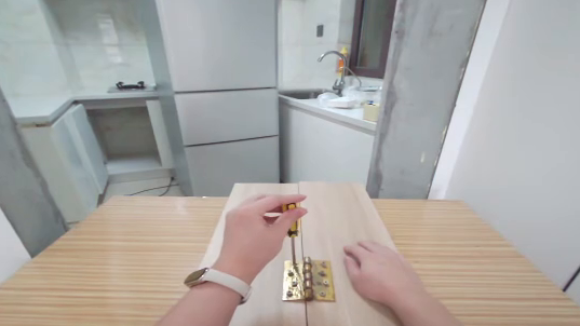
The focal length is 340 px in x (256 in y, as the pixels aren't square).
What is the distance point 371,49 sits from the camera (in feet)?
7.64

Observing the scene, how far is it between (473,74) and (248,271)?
2.400 feet

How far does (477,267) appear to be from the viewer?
21.97 inches

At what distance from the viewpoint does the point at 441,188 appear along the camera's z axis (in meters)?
0.93

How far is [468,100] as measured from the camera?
2.629ft

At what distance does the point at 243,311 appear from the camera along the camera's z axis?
0.43 m

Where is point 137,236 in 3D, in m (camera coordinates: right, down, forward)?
(-0.315, 0.201, 0.673)

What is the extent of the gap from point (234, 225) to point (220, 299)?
10.4 cm

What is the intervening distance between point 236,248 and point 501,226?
929mm

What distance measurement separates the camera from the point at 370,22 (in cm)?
220.3

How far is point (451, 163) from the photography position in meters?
0.89

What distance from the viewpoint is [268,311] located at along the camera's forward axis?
0.43 m

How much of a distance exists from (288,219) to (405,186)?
2.232ft

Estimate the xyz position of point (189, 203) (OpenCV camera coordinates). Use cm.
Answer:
(-25.7, 14.0, 84.8)

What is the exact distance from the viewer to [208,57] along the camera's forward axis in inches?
61.27

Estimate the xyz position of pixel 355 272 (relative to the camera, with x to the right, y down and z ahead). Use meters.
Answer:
(0.096, 0.214, 0.475)
